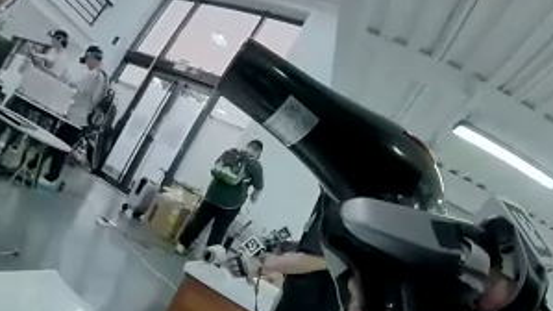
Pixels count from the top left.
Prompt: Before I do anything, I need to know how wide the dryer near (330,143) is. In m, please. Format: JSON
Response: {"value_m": 0.062}

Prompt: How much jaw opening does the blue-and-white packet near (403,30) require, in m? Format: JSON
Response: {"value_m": null}

